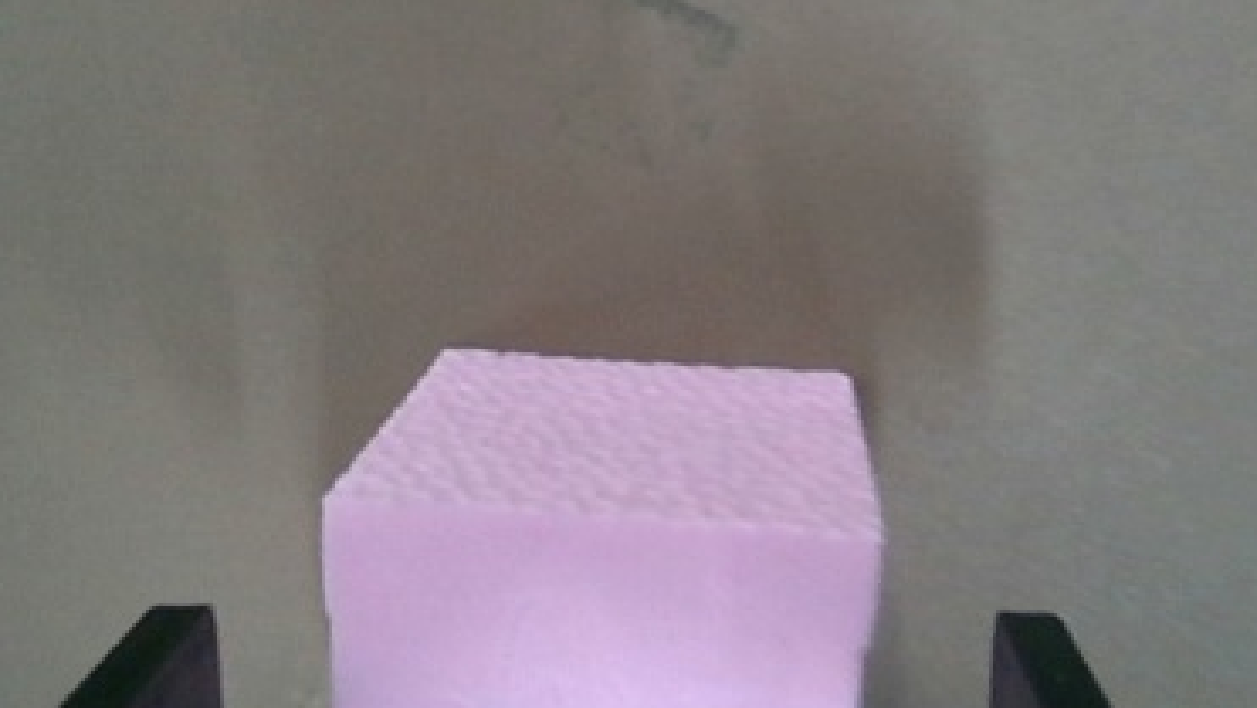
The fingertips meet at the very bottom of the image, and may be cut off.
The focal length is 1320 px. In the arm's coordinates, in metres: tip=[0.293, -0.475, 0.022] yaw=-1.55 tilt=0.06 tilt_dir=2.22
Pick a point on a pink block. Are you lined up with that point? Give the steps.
Pink block: pixel (604, 567)
Going straight down, the gripper lands at: (606, 686)
Offset right in the image: about 0.004 m
Offset up in the image: about 0.027 m
Image right, in the arm's axes = (cos(yaw), sin(yaw)) = (cos(-1.55), sin(-1.55)) = (0.021, -1.000)
Image up, in the arm's axes = (-sin(yaw), cos(yaw)) = (1.000, 0.021)
Move = offset right * image right + offset up * image up = 0.004 * (0.021, -1.000) + 0.027 * (1.000, 0.021) = (0.027, -0.003) m
Goal = tip + move = (0.293, -0.475) + (0.027, -0.003) = (0.320, -0.478) m
Length of the move = sqrt(0.027^2 + (-0.003)^2) = 0.027 m
Lined up (within 0.02 m)? 0.027 >= 0.02, so no
